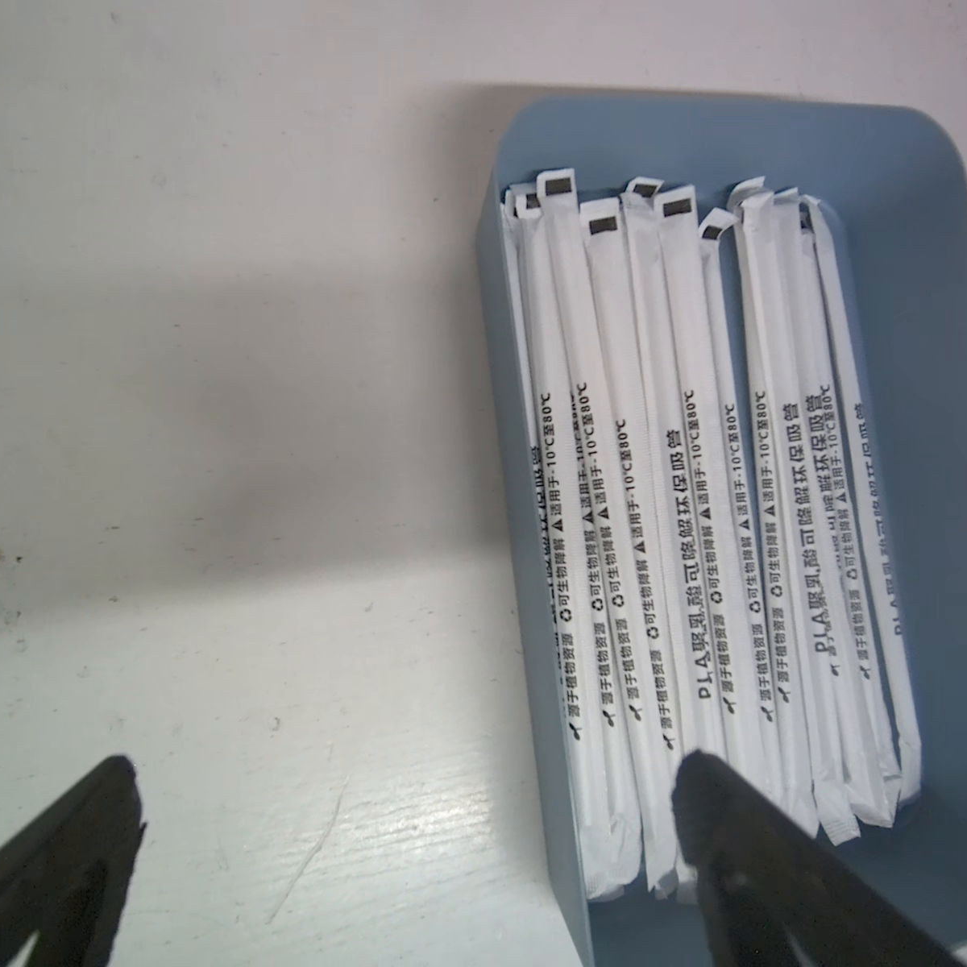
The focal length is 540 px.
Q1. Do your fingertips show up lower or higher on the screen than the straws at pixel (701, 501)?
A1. lower

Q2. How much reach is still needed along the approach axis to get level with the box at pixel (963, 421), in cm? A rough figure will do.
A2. 13

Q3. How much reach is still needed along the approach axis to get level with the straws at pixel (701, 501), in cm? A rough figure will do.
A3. 12

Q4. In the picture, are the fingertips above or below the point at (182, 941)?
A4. above

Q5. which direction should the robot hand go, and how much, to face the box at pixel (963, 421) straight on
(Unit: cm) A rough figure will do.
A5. right by 21 / up by 1

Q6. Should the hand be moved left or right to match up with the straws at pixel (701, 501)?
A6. right

